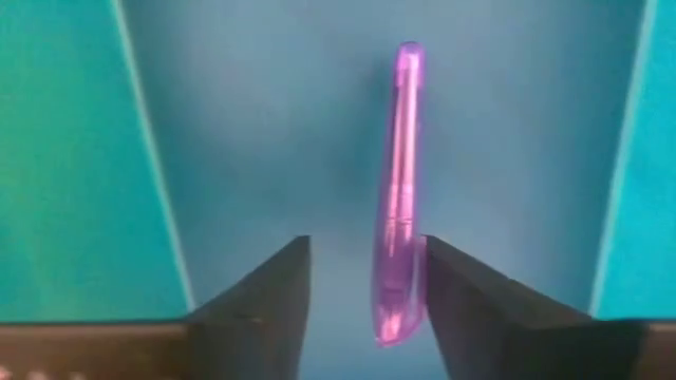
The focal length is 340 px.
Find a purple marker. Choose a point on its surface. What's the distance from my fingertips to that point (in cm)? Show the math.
Where the fingertips would meet: pixel (367, 249), depth ~ 10.9 cm
Purple marker: pixel (397, 295), depth ~ 10.2 cm
Forward = object depth - fingertip depth = 10.2 - 10.9 = -0.7 cm
Right of the fingertips ~ 0.8 cm
Down from the fingertips ~ 1.3 cm
Distance = sqrt(forward**2 + right**2 + down**2) = sqrt((-0.7)**2 + 0.8**2 + 1.3**2) = 1.7 cm
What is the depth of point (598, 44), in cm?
11.4
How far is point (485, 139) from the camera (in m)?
0.123
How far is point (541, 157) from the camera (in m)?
0.125
